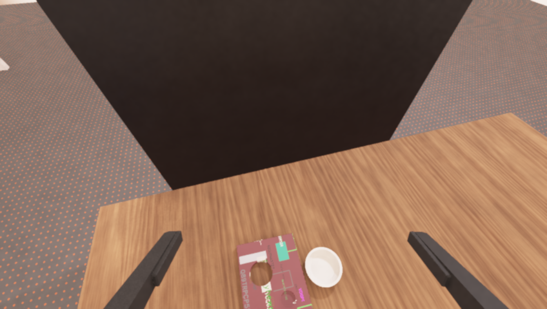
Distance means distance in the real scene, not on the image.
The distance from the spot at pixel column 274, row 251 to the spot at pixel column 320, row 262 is 79 mm.
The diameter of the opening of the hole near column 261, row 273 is 37 mm.
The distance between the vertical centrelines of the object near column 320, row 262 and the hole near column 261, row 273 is 101 mm.
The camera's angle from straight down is 39 degrees.
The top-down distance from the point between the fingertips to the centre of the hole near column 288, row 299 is 12 mm.
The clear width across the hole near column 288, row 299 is 22 mm.
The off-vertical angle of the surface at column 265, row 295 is 90 degrees.
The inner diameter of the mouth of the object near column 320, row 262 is 52 mm.
